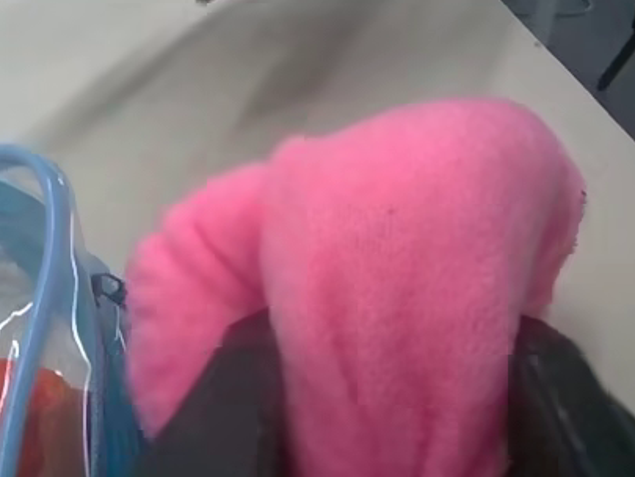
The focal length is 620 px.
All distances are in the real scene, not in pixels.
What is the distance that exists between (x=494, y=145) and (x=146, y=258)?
0.055m

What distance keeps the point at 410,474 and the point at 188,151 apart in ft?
0.497

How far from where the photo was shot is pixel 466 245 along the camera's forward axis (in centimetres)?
7.2

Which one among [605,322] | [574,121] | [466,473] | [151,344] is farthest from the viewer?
[574,121]

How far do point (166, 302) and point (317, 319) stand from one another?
0.033 m

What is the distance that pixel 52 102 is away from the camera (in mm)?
231

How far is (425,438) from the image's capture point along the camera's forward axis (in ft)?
0.226

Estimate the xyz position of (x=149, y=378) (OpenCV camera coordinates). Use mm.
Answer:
(-26, 22, 94)

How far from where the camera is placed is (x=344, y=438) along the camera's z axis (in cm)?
6.7

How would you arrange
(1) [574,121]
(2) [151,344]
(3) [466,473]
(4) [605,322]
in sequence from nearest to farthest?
(3) [466,473] < (2) [151,344] < (4) [605,322] < (1) [574,121]

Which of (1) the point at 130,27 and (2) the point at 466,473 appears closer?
(2) the point at 466,473

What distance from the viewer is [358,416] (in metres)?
0.068

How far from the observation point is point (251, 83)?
0.234 metres

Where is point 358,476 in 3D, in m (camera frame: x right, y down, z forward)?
(0.005, 0.027, 0.067)

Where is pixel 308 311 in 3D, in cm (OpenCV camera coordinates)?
(-0.1, 0.8, 7.1)

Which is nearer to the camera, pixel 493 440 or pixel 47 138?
pixel 493 440

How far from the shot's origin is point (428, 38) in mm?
254

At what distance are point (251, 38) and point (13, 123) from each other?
10.0 centimetres

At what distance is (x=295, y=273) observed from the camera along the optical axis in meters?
0.074

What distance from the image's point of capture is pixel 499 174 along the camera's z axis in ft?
0.256

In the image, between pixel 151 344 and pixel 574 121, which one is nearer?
pixel 151 344
